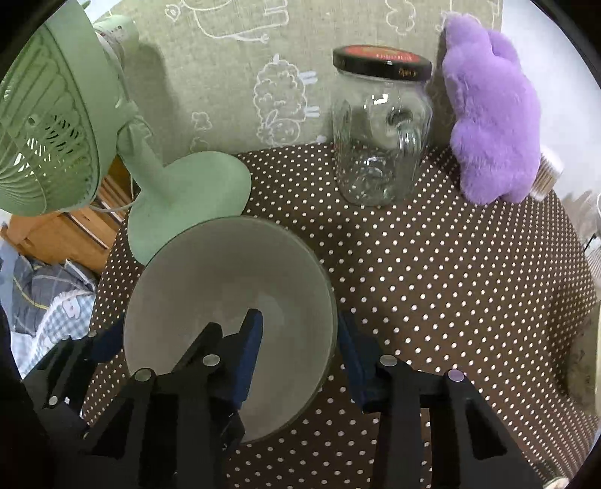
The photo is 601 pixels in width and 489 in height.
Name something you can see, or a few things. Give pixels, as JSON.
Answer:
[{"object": "purple plush toy", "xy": [492, 112]}, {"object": "lidded glass jar", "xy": [379, 131]}]

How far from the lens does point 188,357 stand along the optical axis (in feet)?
0.253

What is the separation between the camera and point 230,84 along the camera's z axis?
20.4 cm

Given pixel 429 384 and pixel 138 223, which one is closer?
pixel 429 384

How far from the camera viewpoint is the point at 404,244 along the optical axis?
0.613ft

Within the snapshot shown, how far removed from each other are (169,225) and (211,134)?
0.463 feet

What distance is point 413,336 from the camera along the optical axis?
150 mm

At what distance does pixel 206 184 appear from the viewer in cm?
22.9

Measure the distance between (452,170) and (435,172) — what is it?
0.030 metres

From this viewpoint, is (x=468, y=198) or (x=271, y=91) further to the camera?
(x=271, y=91)

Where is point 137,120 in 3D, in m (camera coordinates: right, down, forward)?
(-0.144, -0.122, 0.143)

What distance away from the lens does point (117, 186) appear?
270 mm

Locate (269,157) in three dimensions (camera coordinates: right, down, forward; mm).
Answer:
(-37, -124, 269)

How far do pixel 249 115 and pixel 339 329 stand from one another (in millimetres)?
266

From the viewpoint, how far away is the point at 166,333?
125 millimetres

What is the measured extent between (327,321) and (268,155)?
239mm

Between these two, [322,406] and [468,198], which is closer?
[322,406]

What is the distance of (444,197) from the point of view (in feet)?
0.679
